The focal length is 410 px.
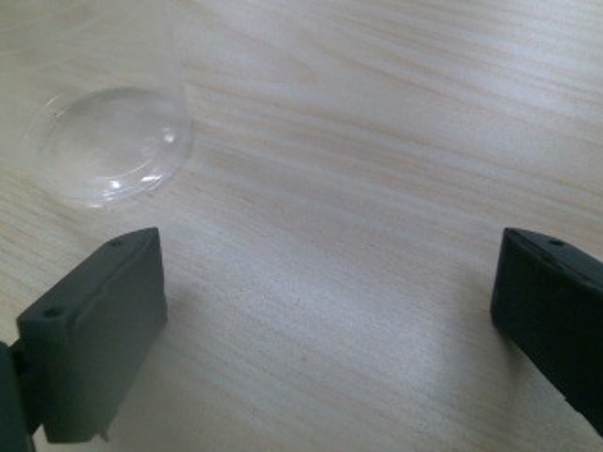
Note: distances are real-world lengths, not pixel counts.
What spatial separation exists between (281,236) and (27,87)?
10.7 cm

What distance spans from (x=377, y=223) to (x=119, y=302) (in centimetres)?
7.2

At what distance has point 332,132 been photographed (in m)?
0.132

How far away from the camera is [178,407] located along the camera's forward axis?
0.093 m

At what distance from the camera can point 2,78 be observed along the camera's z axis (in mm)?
142

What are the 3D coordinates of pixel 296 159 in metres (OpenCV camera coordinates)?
(-0.002, -0.021, 0.127)

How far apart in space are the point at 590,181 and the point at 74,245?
152 mm

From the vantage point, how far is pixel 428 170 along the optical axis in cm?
12.6

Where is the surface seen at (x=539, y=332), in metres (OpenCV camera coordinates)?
(0.043, 0.019, 0.075)

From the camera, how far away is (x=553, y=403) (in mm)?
95

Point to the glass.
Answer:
(115, 145)

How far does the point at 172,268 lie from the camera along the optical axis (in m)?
0.110

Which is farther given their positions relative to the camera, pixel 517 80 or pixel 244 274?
pixel 517 80

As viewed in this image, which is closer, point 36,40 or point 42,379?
point 42,379

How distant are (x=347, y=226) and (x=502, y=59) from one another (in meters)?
0.092

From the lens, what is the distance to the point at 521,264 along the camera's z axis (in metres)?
0.079

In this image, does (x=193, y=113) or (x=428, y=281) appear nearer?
(x=428, y=281)

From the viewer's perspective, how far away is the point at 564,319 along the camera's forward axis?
68 mm
